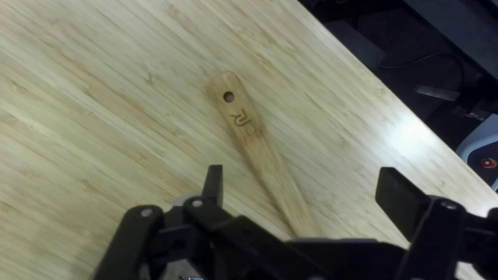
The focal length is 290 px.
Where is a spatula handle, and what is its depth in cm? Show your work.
Pixel: (268, 159)
Edges: (250, 165), (277, 150)
Size in pixels = sqrt((277 - 250)^2 + (165 - 150)^2) = 31 px
True size: about 2.3 cm
Distance = focal length * true size / size in pixels = 290 * 2.3 / 31 = 21.5 cm
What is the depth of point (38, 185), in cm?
22.5
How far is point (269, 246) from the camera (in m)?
0.084
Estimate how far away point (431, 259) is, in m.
0.078
